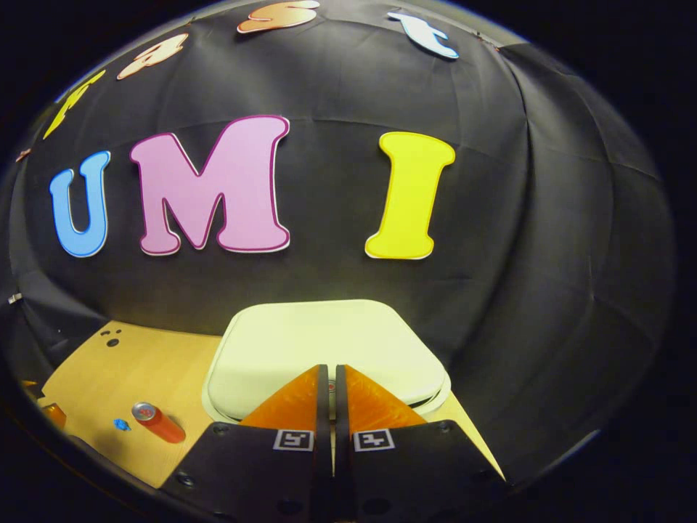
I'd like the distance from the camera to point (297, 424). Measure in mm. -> It's 75 mm away.
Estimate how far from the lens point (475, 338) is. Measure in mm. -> 631 mm from the camera.
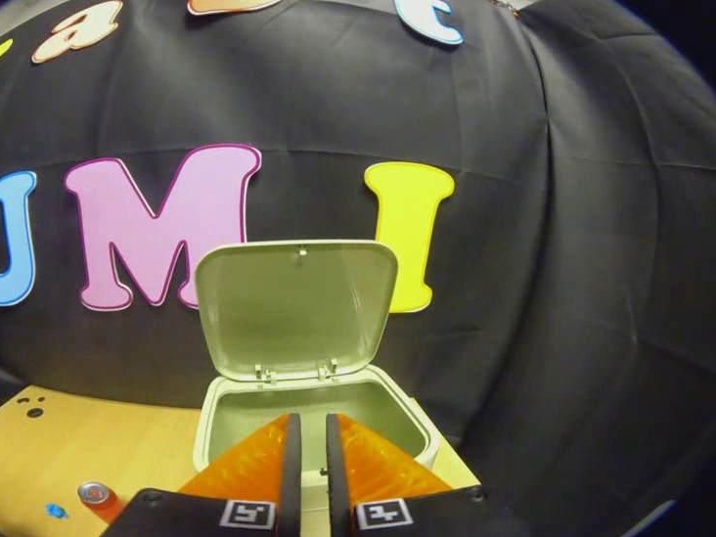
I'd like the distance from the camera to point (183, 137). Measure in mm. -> It's 404 mm away.
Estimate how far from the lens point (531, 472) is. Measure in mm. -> 529 mm from the camera.
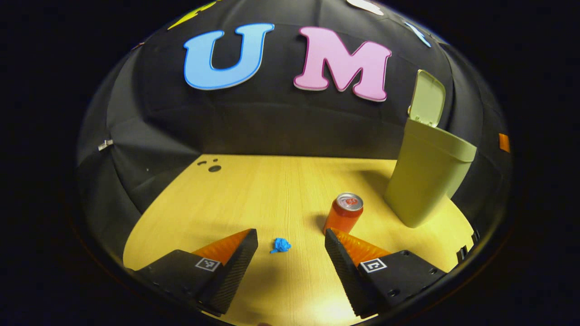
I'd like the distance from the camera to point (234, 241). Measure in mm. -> It's 114 mm away.
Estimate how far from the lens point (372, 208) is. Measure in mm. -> 353 mm from the camera.
